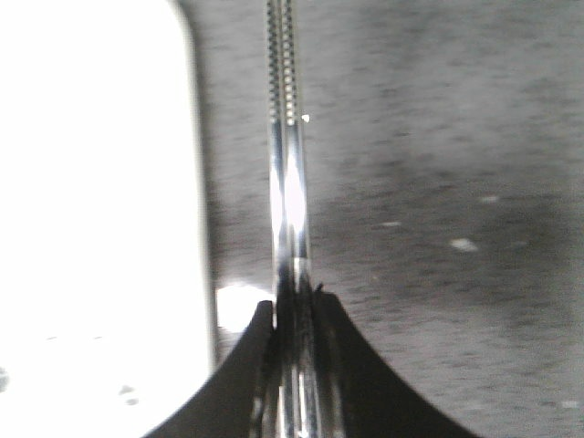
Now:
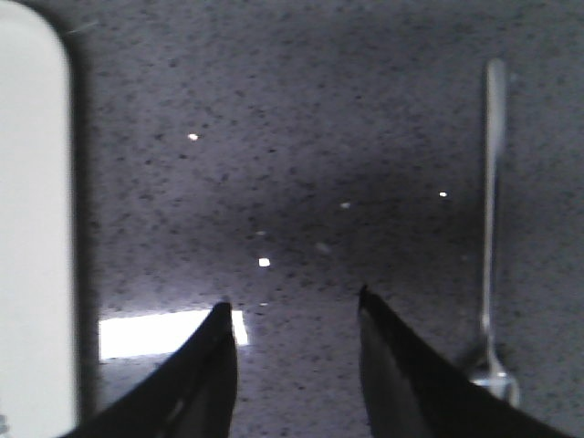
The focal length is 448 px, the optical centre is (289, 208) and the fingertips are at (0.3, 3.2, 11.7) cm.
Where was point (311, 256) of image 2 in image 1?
[449, 253]
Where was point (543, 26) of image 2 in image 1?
out of view
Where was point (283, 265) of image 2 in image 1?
[417, 260]
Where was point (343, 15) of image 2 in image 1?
out of view
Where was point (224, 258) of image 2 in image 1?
[353, 248]
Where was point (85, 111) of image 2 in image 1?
[202, 87]
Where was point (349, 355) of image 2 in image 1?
[494, 365]
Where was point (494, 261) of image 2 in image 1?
out of view
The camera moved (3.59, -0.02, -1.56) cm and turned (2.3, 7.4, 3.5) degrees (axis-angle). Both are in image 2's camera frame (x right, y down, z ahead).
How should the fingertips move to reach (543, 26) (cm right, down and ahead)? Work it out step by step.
Same point in image 1: out of view, so can't triangulate
Depth ≈ 21.8 cm
Right of the camera ≈ 12.2 cm
Down from the camera ≈ -8.7 cm
From the fingertips = (right, down, depth) - fingertips = (12.2, -8.7, 21.8) - (0.3, 3.2, 11.7) = (11.9, -11.9, 10.1) cm
Between the fingers? no
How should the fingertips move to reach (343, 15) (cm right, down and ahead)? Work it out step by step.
Same point in image 1: out of view, so can't triangulate
Depth ≈ 21.2 cm
Right of the camera = (x - centre x) × depth / focal length = (343 - 289) × 21.2 / 448 = 2.6 cm
Down from the camera = (y - centre y) × depth / focal length = (15 - 208) × 21.2 / 448 = -9.1 cm
From the fingertips = (right, down, depth) - fingertips = (2.6, -9.1, 21.2) - (0.3, 3.2, 11.7) = (2.3, -12.3, 9.5) cm
Between the fingers? no
